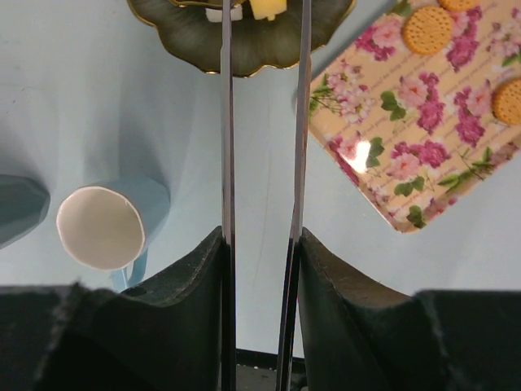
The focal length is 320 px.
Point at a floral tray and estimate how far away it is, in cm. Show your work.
Location: (404, 120)
Edge pixels: (377, 21), (496, 168)
Apparent size = sqrt((496 - 377)**2 + (168 - 21)**2) = 189 px
Real size ~ 21.1 cm
Distance from the camera = focal length * real size / apparent size = 320 * 21.1 / 189 = 35.7 cm
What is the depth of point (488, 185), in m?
0.38
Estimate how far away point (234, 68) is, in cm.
32.6
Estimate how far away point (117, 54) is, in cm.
35.8
